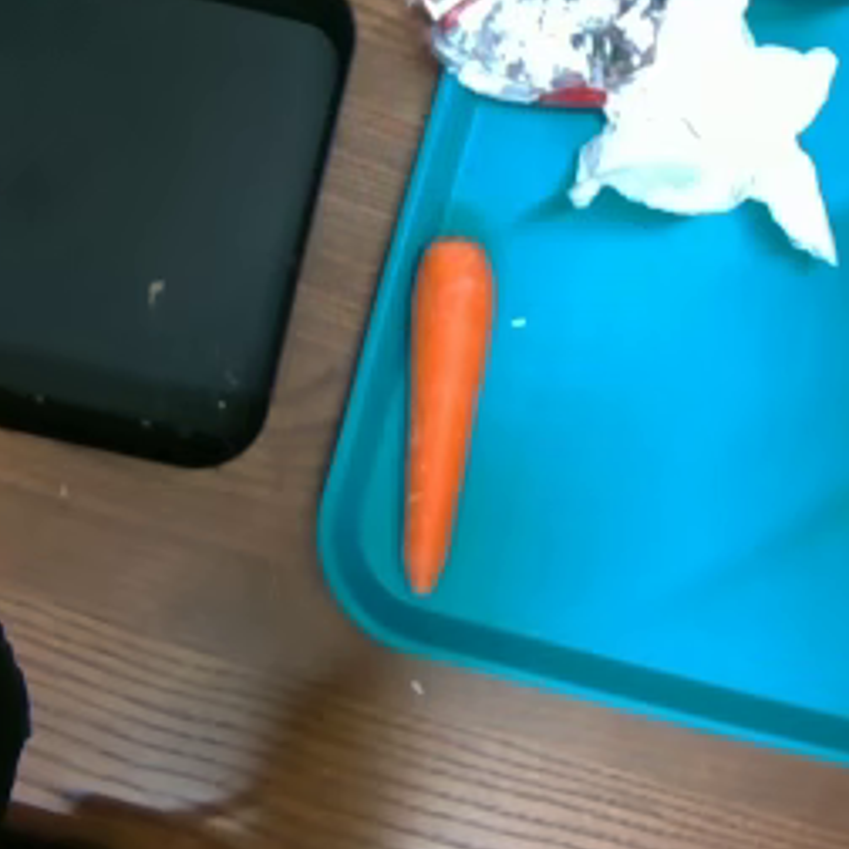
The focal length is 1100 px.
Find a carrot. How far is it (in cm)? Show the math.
Location: (453, 291)
Endpoints: (444, 568), (455, 241)
Size in pixels = √((455 - 444)² + (568 - 241)²) = 327 px
Real size ≈ 12.6 cm
Distance from the camera = focal length × real size / size in pixels = 1100 × 12.6 / 327 = 42.4 cm
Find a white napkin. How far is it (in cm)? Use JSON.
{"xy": [699, 153], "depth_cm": 41.3}
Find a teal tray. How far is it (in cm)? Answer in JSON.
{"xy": [759, 560], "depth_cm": 44.1}
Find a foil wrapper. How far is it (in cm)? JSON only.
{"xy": [544, 8], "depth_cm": 41.4}
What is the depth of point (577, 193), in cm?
40.2
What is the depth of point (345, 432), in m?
0.417
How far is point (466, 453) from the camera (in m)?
0.423
